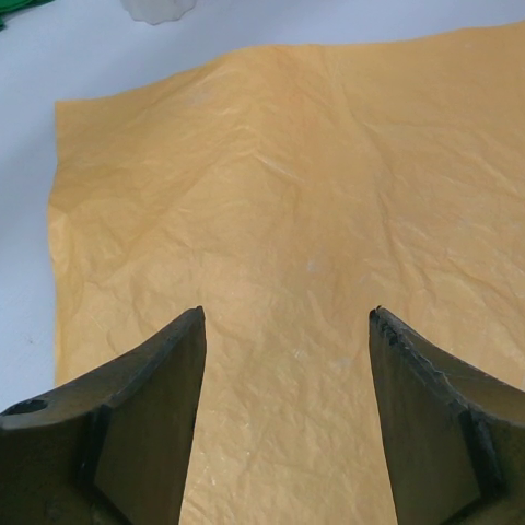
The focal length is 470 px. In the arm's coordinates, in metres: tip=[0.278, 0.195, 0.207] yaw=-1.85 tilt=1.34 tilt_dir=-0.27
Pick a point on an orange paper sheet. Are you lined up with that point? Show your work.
Orange paper sheet: pixel (430, 177)
Where the gripper would land if lowered straight down: (297, 413)
Offset right in the image ≈ 0.114 m
Offset up in the image ≈ 0.190 m
Image right, in the arm's axes = (cos(yaw), sin(yaw)) = (cos(-1.85), sin(-1.85)) = (-0.276, -0.961)
Image up, in the arm's axes = (-sin(yaw), cos(yaw)) = (0.961, -0.276)
Move = offset right × image right + offset up × image up = 0.114 × (-0.276, -0.961) + 0.190 × (0.961, -0.276) = (0.151, -0.162) m
Target = tip + move = (0.278, 0.195) + (0.151, -0.162) = (0.429, 0.033) m
Distance to move = √(0.151² + (-0.162)²) = 0.221 m
Lined up (within 0.02 m)? 0.221 ≥ 0.02, so no
